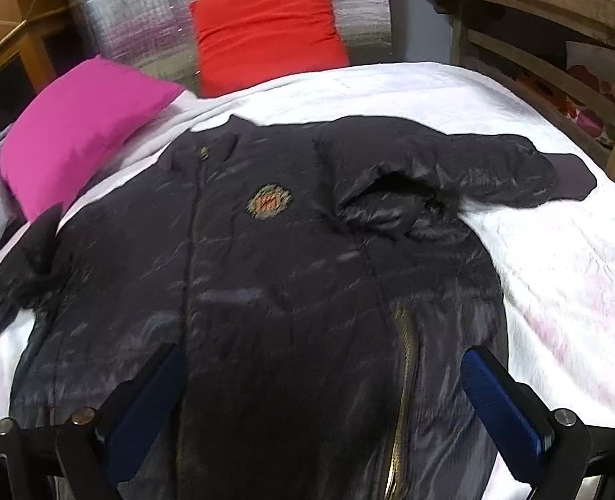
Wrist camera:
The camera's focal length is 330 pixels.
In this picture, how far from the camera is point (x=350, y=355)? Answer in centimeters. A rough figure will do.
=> Approximately 20 centimeters.
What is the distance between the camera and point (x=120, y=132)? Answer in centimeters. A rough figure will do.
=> About 49 centimeters from the camera.
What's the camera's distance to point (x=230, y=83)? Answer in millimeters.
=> Estimated at 725 millimeters.
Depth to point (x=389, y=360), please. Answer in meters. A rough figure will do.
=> Its depth is about 0.19 meters.
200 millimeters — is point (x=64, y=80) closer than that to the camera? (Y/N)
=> N
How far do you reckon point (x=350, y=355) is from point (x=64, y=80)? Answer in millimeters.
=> Looks like 772 millimeters.
